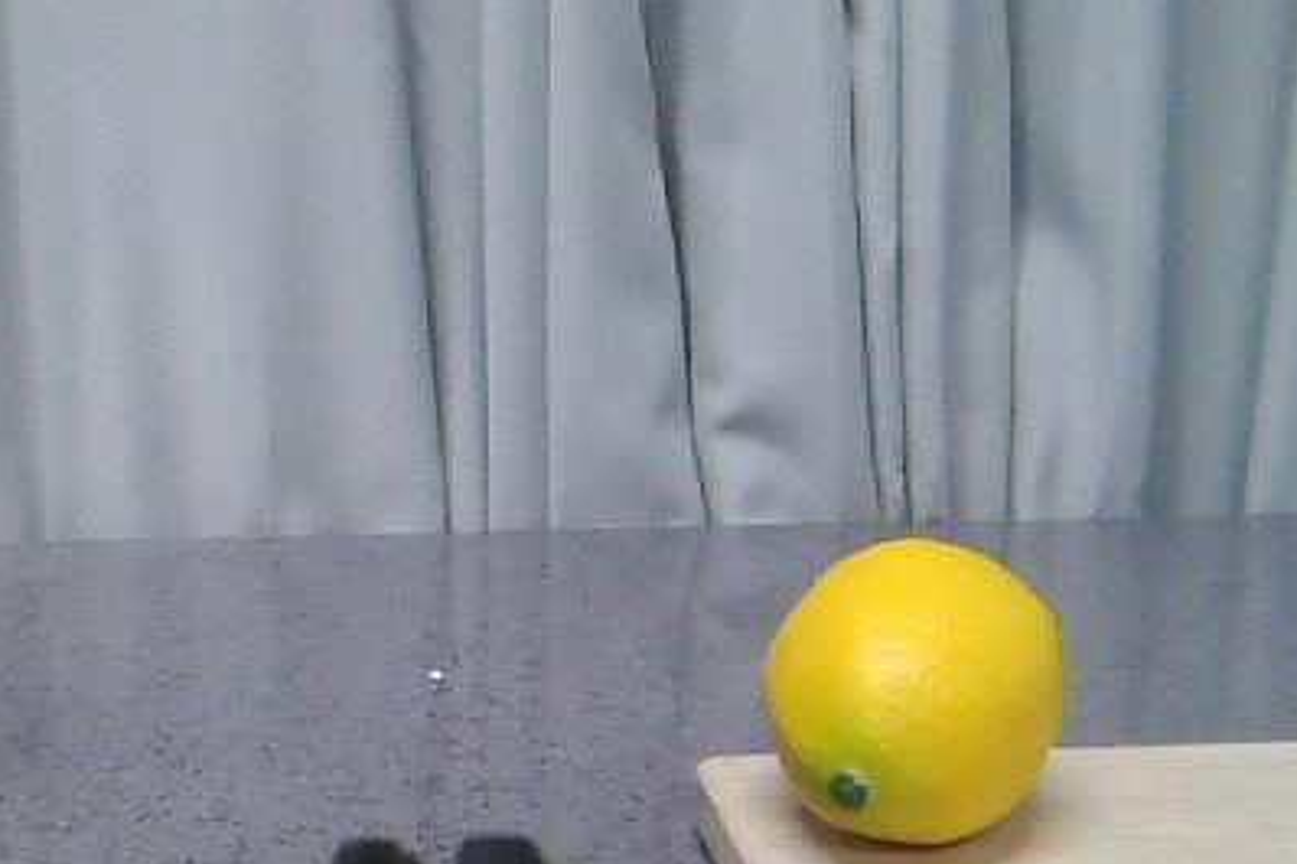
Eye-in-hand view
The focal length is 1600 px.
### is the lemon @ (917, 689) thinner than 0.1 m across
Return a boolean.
True

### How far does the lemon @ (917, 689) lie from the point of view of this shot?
13.8 in

